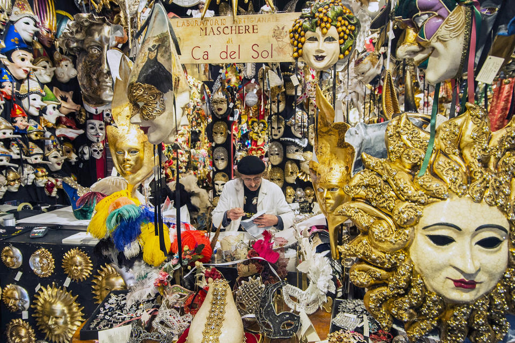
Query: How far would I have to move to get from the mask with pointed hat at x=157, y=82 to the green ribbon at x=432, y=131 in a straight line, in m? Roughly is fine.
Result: About 0.67 metres
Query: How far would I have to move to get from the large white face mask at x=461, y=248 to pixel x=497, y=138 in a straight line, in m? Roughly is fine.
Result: About 0.25 metres
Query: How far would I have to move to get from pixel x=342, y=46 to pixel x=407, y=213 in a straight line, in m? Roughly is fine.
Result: About 0.55 metres
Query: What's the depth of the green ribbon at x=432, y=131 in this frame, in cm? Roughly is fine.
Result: About 78 centimetres
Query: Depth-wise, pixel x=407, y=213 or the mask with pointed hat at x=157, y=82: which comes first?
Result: Pixel x=407, y=213
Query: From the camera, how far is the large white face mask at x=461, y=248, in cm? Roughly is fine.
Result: About 74 centimetres
